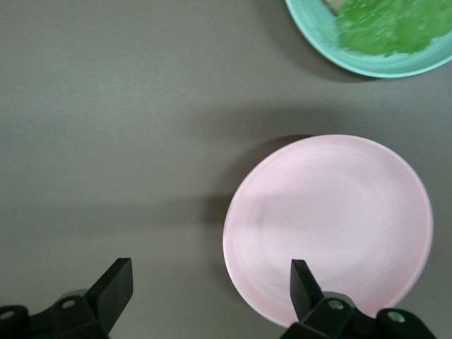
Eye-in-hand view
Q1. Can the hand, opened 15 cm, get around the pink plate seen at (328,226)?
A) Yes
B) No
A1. B

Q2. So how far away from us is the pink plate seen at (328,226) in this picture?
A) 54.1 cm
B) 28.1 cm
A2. B

